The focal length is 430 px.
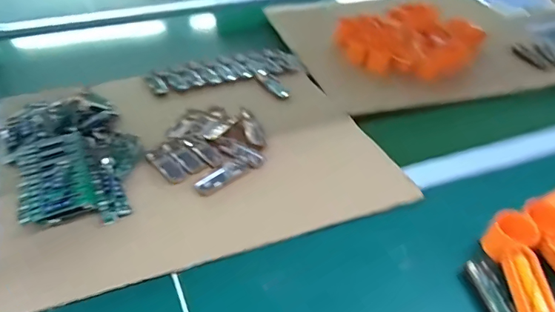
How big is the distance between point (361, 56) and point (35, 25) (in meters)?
0.719

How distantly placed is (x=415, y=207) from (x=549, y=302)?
16.9cm

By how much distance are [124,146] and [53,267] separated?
0.690ft

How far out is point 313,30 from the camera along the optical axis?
35.88 inches

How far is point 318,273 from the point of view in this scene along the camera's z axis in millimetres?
476

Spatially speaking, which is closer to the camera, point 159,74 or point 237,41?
point 159,74

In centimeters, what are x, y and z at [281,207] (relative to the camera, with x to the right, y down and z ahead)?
(0.5, 7.1, 60.2)

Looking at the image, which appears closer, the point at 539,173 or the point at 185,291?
the point at 185,291

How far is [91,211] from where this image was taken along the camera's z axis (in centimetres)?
51.2

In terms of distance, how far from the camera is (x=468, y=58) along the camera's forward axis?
0.878m

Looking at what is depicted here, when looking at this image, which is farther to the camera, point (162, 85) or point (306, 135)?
point (162, 85)

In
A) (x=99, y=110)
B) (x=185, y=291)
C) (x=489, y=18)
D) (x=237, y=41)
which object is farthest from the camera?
(x=237, y=41)

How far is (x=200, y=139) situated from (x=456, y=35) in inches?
22.10

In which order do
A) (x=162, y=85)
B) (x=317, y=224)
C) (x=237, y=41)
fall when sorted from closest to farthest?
1. (x=317, y=224)
2. (x=162, y=85)
3. (x=237, y=41)

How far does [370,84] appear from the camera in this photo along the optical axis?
2.657 ft

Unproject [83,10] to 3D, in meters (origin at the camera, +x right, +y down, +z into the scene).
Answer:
(-0.474, -0.356, 1.023)

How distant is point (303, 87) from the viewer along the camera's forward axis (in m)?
0.781

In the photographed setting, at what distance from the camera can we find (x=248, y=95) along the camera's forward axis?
2.460 feet

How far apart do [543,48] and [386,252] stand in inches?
26.57

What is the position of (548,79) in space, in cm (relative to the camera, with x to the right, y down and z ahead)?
(52.6, -14.8, 91.9)

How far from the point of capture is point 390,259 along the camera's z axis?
1.642ft

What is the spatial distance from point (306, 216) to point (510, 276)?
242 millimetres

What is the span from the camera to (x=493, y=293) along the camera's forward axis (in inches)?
19.06
